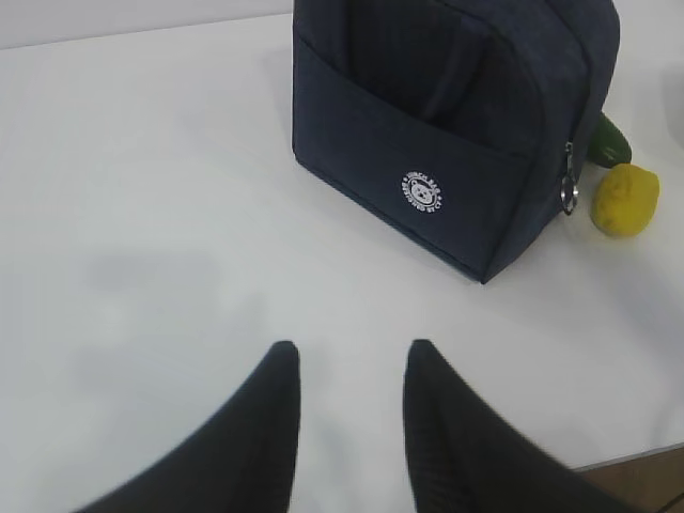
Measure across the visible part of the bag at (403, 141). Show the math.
Actual size ≈ 23.8 cm
Edge pixels: (292, 141), (587, 141)
Size in pixels = 587 - 292 = 295 px
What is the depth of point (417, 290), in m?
0.403
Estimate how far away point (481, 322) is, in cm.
38.6
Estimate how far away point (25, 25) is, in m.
0.580
